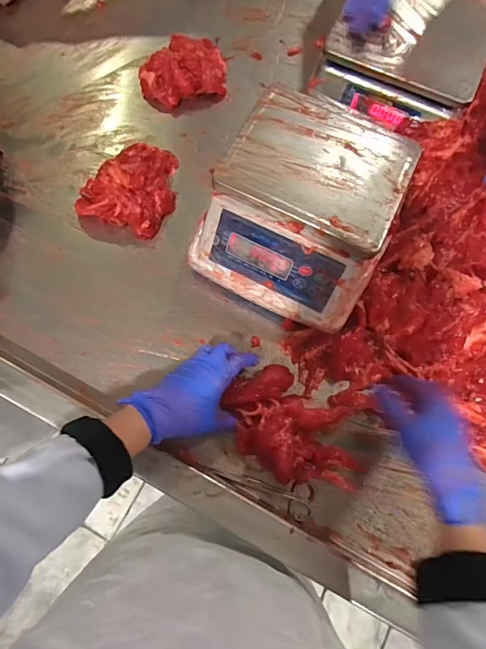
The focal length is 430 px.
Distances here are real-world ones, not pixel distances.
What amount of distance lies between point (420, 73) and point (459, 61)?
0.06 metres

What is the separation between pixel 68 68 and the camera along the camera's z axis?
730mm

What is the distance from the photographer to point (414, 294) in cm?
58.2

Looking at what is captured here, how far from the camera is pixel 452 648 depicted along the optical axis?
33.5 centimetres

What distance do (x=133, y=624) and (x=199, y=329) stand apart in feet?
1.25

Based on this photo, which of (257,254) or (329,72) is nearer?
(257,254)

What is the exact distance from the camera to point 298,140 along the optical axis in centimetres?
51.5

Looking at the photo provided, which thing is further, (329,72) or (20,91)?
(20,91)

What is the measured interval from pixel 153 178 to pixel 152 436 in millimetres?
388

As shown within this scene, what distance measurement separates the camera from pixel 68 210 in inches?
25.65

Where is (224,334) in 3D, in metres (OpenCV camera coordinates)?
(-0.025, 0.014, 0.591)

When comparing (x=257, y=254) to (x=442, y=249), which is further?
(x=442, y=249)

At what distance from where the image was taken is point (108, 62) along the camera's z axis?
726 millimetres

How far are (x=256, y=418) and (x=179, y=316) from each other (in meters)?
0.18

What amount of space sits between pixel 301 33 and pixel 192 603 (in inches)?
33.32

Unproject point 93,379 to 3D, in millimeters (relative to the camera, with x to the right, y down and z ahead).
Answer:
(-195, 72, 558)

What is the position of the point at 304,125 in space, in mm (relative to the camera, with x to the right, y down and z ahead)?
(74, -242, 521)

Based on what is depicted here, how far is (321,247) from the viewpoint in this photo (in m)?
0.50

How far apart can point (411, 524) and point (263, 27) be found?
2.687 feet

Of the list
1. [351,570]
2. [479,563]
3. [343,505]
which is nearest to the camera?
[479,563]

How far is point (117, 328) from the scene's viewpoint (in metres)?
0.59

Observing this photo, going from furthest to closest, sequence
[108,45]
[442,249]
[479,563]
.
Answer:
[108,45], [442,249], [479,563]

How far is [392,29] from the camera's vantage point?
0.62 meters
